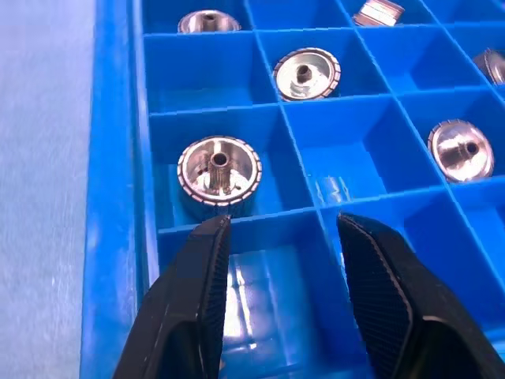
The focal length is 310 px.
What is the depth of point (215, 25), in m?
0.171
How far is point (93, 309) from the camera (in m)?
0.089
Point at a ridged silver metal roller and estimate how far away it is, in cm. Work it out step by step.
Location: (219, 171)
Edge pixels: (179, 180), (261, 173)
Apparent size = √((261 - 179)² + (180 - 173)²) = 82 px
Actual size ≈ 3.4 cm
Depth = focal length × actual size / apparent size = 310 × 3.4 / 82 = 12.9 cm
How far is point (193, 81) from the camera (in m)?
0.175
